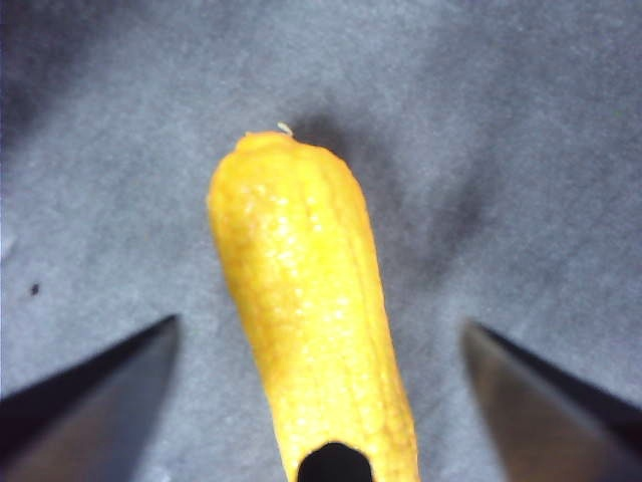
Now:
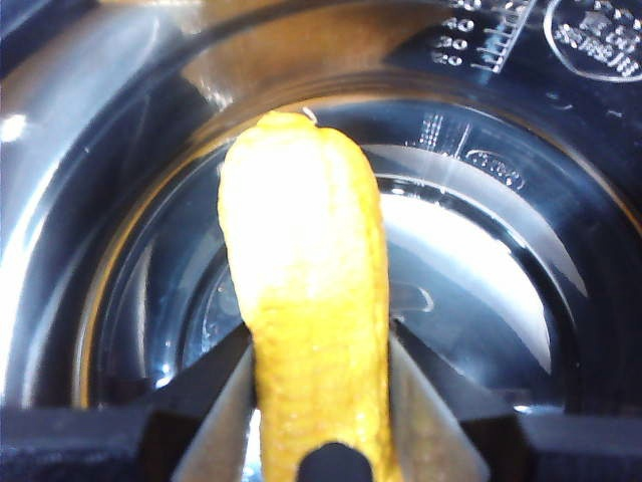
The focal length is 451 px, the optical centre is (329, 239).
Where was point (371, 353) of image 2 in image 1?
moved
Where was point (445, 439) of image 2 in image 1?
on the gripper
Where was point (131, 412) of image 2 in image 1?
on the gripper
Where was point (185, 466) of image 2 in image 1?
on the gripper
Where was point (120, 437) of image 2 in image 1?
on the gripper
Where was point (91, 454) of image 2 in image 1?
on the gripper
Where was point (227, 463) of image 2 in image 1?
on the gripper
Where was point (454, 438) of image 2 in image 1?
on the gripper
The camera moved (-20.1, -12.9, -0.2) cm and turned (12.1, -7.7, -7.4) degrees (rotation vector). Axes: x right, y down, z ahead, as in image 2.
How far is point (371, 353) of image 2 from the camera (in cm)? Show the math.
Same point in image 1: it moved, so can't triangulate
Depth by eye ≈ 10.4 cm
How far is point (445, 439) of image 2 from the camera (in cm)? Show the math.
Same point in image 1: it moves with the camera, so can't triangulate
Depth by eye ≈ 7.8 cm
